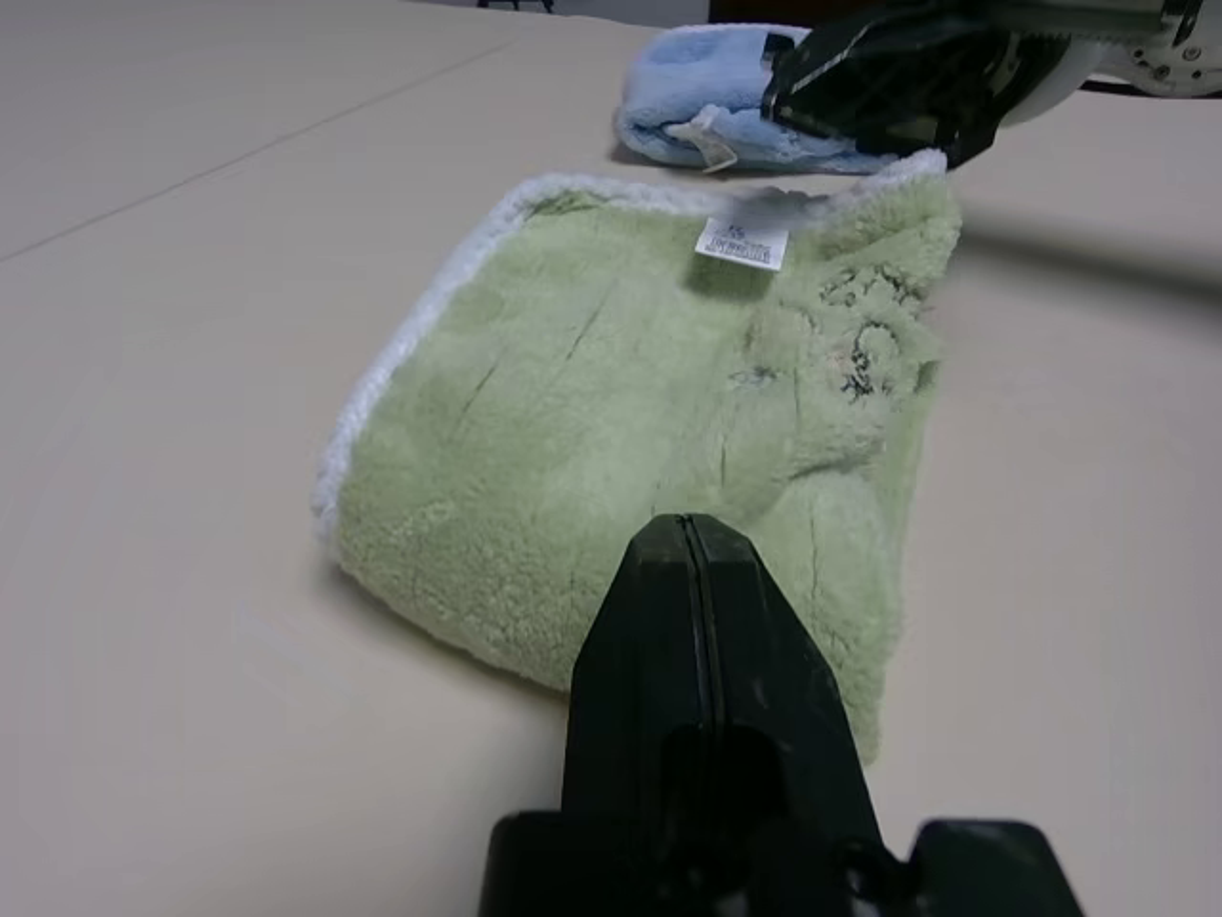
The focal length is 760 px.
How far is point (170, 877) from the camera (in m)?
0.149
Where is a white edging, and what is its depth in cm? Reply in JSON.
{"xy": [659, 199], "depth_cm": 23.8}
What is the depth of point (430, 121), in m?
0.472
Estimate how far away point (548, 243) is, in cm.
22.7
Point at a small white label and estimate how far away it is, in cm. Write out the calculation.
Position in the image: (757, 247)
Edge pixels: (700, 234), (783, 250)
Size in the image = √((783 - 700)² + (250 - 234)²) = 85 px
Actual size ≈ 2.5 cm
Distance = focal length · actual size / size in the image = 760 · 2.5 / 85 = 22.4 cm
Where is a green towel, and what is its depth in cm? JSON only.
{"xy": [592, 377], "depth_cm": 19.1}
